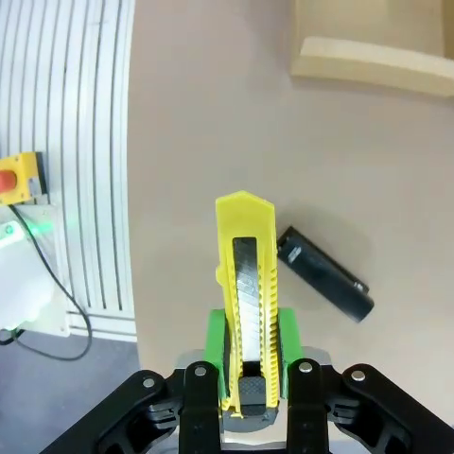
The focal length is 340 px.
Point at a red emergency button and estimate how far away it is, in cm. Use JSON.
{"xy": [4, 180], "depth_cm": 40.5}
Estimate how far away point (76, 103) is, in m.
0.466
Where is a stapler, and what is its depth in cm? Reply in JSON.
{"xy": [323, 275], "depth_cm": 33.3}
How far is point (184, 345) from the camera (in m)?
0.406
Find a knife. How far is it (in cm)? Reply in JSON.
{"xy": [246, 283], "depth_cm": 12.7}
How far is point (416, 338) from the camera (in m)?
0.394
